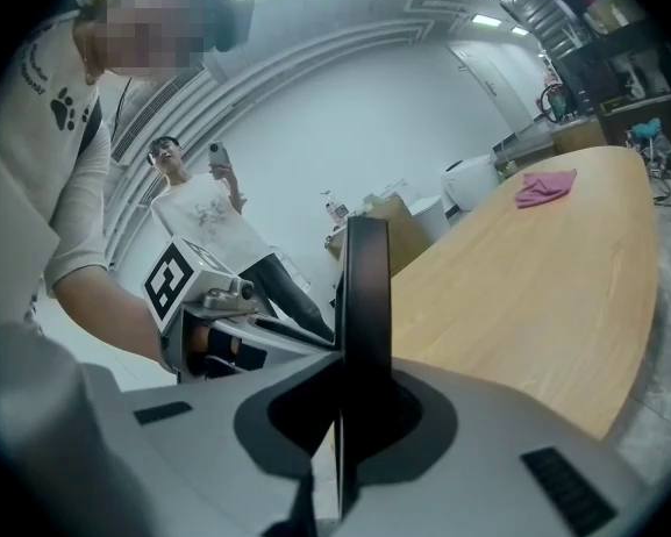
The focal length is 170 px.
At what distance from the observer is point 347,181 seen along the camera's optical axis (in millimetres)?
1700

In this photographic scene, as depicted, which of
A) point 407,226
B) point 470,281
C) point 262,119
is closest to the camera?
point 470,281

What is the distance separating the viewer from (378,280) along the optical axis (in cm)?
8.6

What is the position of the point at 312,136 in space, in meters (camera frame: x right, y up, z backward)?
(-0.262, 1.392, -1.603)

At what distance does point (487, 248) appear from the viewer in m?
0.278

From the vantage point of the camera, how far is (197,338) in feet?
0.365

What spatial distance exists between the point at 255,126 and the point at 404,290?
2.273 m

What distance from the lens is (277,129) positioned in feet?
5.172

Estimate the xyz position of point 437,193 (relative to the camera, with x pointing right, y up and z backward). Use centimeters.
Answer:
(116.4, 86.9, -173.9)

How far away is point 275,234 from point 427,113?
7.620 feet

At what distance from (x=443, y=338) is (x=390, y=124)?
224.2 centimetres

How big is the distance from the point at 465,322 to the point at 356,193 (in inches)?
68.77

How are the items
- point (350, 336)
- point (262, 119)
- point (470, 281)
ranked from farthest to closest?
point (262, 119)
point (470, 281)
point (350, 336)

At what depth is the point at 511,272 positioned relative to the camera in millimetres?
194

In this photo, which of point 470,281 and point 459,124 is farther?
point 459,124

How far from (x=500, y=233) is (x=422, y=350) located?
30.2 cm

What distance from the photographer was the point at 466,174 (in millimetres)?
1293

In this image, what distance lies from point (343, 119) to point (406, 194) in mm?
1089

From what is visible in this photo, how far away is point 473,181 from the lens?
50.25 inches

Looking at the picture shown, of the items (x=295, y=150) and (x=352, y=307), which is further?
(x=295, y=150)

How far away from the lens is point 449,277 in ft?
0.994

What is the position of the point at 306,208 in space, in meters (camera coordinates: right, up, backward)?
(-0.302, 0.614, -1.746)

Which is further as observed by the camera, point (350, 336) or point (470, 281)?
point (470, 281)
